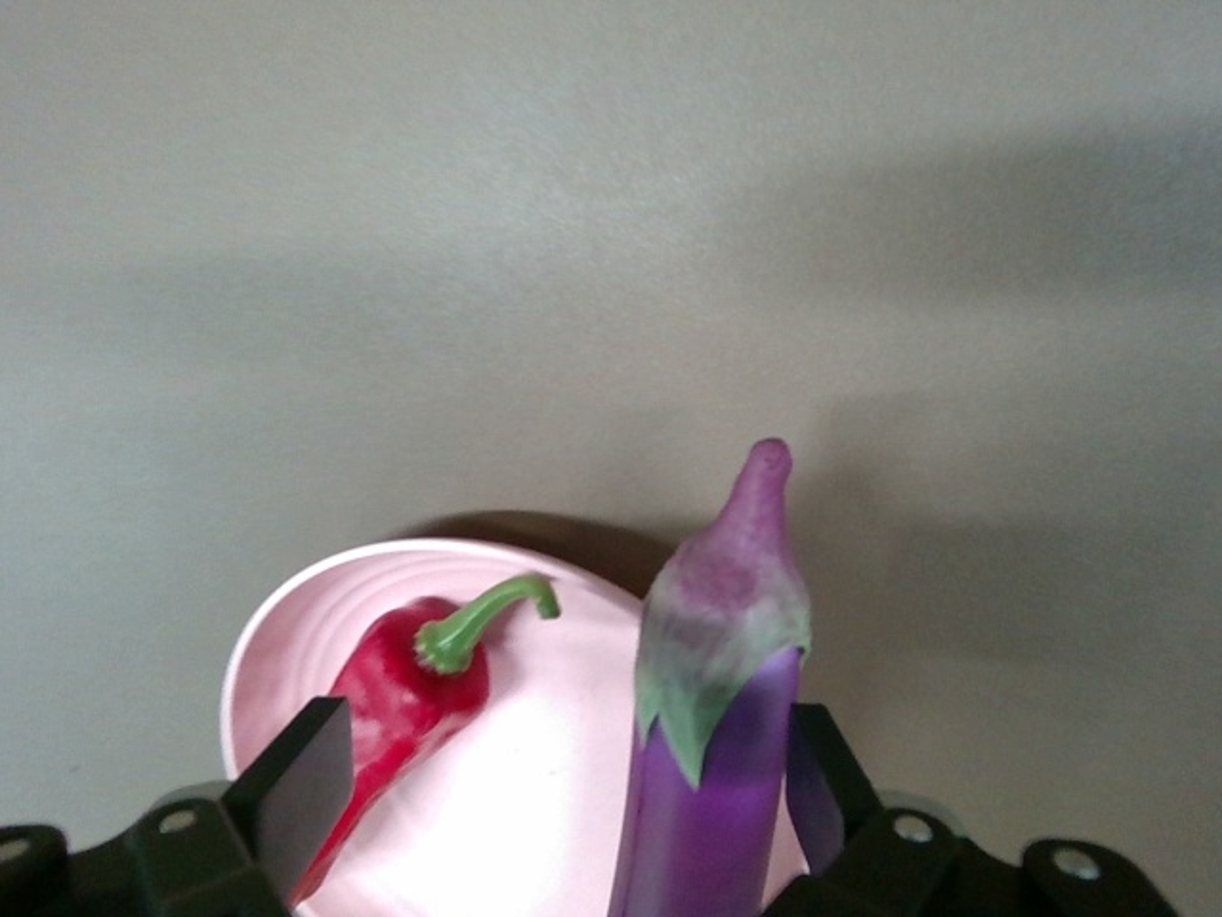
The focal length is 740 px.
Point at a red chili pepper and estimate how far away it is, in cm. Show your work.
Position in the image: (413, 682)
Endpoints: (342, 670), (431, 752)
Apparent size = √((431 - 342)² + (752 - 670)²) = 121 px
Physical size ≈ 3.6 cm
Depth = focal length × physical size / apparent size = 740 × 3.6 / 121 = 22.0 cm
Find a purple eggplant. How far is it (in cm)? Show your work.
Position in the image: (722, 648)
Endpoints: (637, 669), (797, 693)
Apparent size = √((797 - 637)² + (693 - 669)²) = 162 px
Physical size ≈ 3.3 cm
Depth = focal length × physical size / apparent size = 740 × 3.3 / 162 = 15.1 cm
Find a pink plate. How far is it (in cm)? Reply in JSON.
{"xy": [499, 826], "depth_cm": 25.7}
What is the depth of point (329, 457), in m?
0.235
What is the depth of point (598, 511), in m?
0.214
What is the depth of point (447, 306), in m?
0.208
